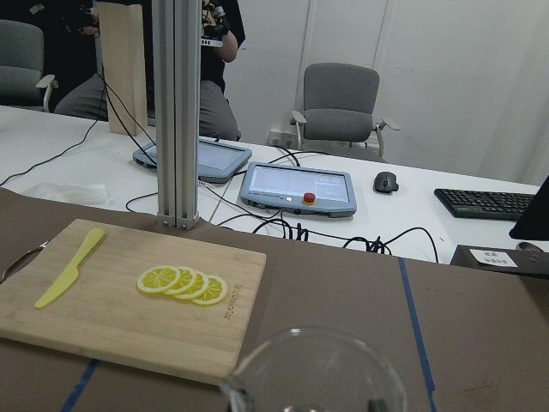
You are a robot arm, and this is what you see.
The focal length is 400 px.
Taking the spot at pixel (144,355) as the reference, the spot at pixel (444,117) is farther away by 201.6 centimeters.
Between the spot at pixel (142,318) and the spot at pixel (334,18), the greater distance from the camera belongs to the spot at pixel (334,18).
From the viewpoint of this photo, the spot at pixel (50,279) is 54.1 centimeters away.
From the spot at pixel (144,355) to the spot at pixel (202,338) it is 6.8 centimeters.
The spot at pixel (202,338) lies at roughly 48.5 centimeters from the camera.
